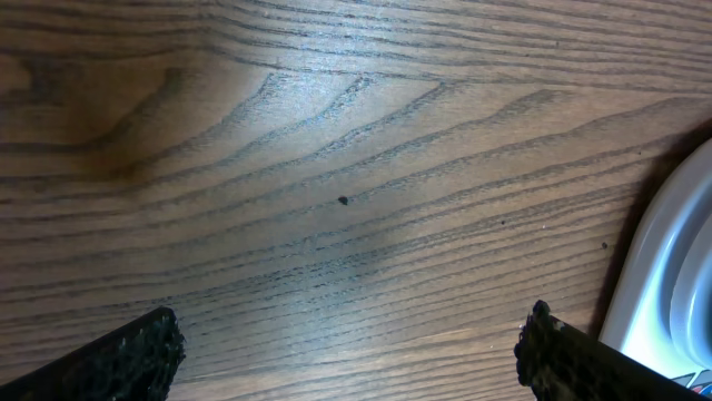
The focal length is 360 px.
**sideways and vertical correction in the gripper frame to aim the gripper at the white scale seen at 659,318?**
It's 169 millimeters right and 74 millimeters down in the gripper's frame.

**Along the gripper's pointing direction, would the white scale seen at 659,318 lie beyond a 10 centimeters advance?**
No.

